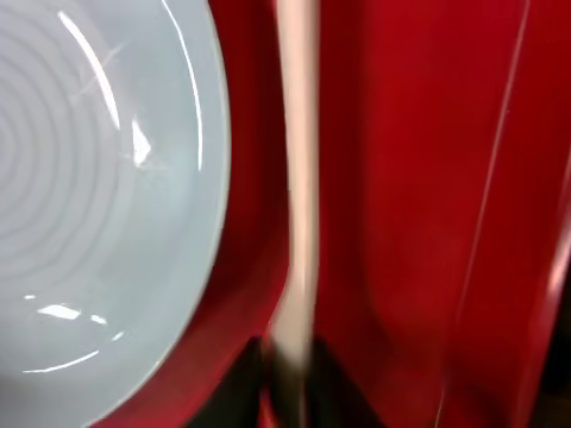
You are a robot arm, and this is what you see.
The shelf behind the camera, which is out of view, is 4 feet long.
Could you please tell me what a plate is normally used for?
A plate is normally used for holding or serving food.
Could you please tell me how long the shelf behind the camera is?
It is 4 feet long.
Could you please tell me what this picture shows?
It shows a close-up view of a shiny, pale, rounded dish and a long, light-coloured, blurry object against a red background, with dark gripper tips at the bottom edge.
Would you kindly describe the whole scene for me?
A glossy, pale dish with faint circular rings is partly visible on the left, and a long, pale, narrow object runs down the middle of the view. The surface behind them is deep red with some lighter lines on the right. Dark, blurry gripper tips can be seen at the bottom.
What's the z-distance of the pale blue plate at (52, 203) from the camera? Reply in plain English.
The depth of the pale blue plate at (52, 203) is 0.124 m.
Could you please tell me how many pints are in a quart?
There are two pints in a quart.
